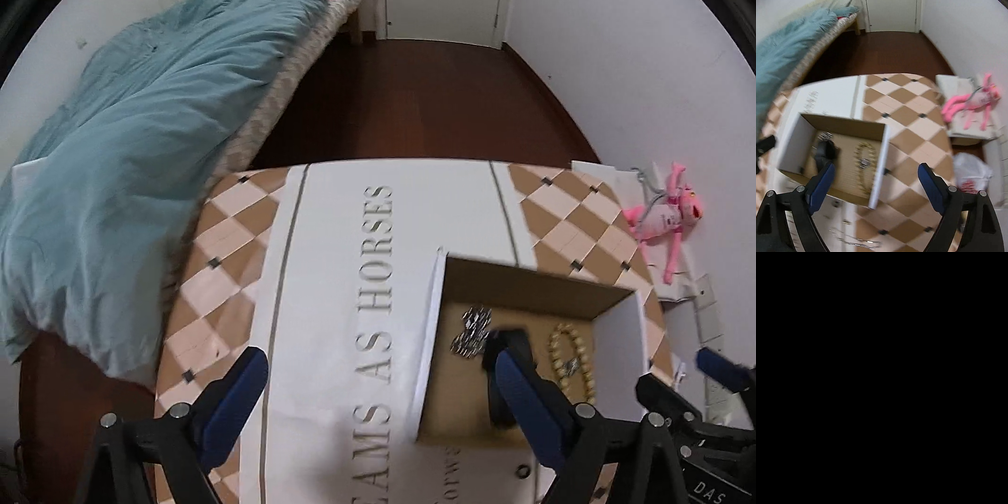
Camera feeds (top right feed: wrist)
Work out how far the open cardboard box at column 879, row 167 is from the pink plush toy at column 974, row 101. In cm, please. 67.2
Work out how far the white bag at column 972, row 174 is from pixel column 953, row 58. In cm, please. 100.9
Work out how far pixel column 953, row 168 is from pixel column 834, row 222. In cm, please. 25.9
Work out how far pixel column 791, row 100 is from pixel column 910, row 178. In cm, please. 41.3
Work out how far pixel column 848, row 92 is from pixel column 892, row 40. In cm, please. 160.5
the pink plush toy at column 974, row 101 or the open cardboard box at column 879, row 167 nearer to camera open cardboard box
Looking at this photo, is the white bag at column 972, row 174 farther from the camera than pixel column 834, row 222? yes
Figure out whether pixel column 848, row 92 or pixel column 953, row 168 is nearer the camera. pixel column 953, row 168
